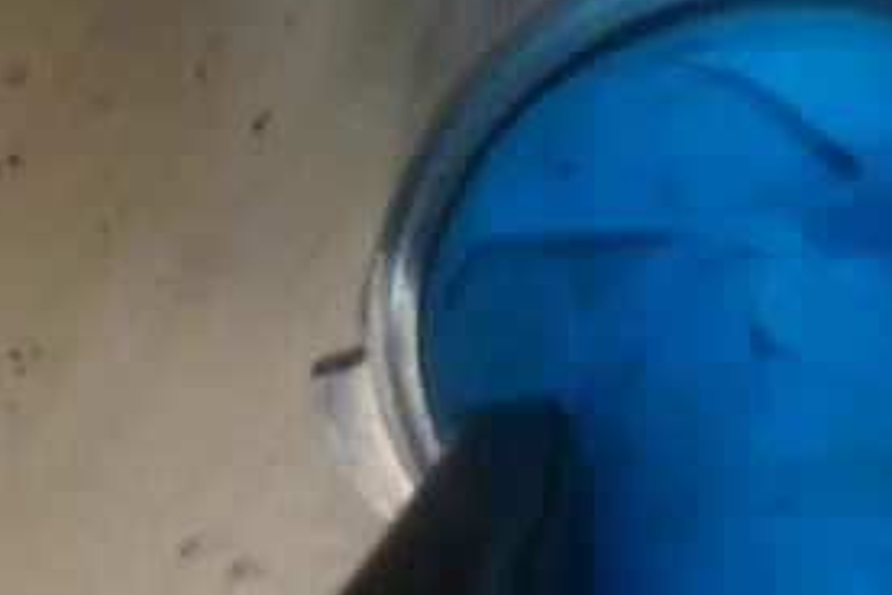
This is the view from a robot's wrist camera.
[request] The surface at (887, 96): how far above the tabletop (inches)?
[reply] 2.1
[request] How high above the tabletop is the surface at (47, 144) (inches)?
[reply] 0.0
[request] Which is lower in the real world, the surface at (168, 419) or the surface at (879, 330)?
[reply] surface at (168, 419)
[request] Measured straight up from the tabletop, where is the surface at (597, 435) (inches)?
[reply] 2.7
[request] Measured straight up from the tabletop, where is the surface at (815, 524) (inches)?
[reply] 3.2
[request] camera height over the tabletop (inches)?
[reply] 6.8
